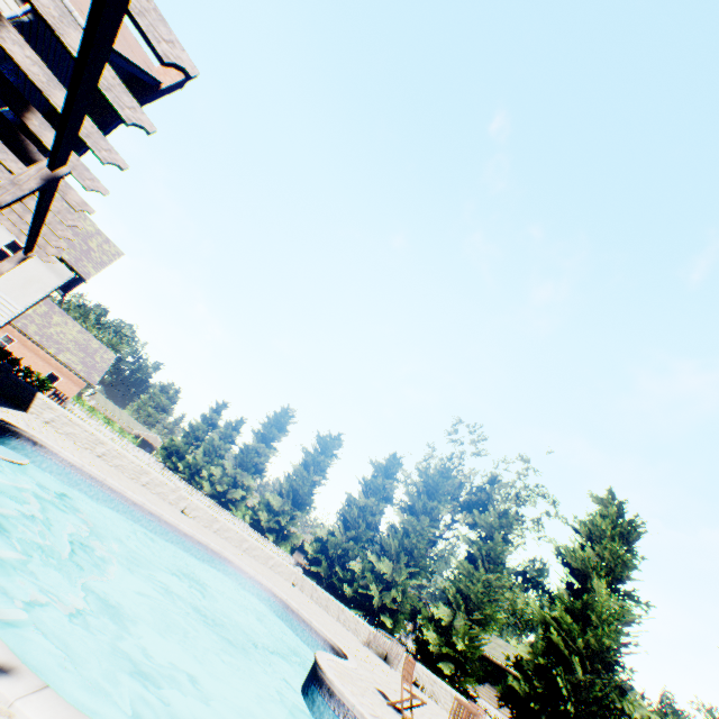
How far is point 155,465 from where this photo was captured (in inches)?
824

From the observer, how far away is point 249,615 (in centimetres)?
1490

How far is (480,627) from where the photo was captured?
63.0ft

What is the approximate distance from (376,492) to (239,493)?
1528 centimetres

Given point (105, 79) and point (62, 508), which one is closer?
point (105, 79)

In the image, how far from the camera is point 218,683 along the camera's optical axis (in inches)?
431

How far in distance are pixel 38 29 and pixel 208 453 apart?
41.4 m

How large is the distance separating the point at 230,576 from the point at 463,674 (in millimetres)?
13169

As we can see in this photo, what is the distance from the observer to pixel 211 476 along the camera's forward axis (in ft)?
120

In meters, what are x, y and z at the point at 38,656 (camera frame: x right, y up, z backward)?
(-6.26, -5.80, -7.02)

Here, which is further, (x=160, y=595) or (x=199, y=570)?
(x=199, y=570)

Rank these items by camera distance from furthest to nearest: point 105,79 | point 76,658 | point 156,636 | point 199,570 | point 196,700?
point 199,570 → point 156,636 → point 196,700 → point 76,658 → point 105,79

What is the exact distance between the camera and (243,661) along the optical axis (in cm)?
1391

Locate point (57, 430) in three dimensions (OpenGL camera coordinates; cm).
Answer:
(-1272, -301, -1516)

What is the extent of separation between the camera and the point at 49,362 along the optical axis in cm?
3662

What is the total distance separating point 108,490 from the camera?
40.4 ft

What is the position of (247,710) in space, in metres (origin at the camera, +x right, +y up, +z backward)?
(-3.30, -10.35, -10.60)

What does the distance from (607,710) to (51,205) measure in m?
26.2

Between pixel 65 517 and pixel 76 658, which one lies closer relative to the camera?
pixel 76 658

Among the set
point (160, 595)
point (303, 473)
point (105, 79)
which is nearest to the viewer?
point (105, 79)

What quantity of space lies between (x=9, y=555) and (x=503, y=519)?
2263 cm

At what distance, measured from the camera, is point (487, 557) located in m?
21.7

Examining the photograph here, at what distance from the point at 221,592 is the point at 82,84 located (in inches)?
697
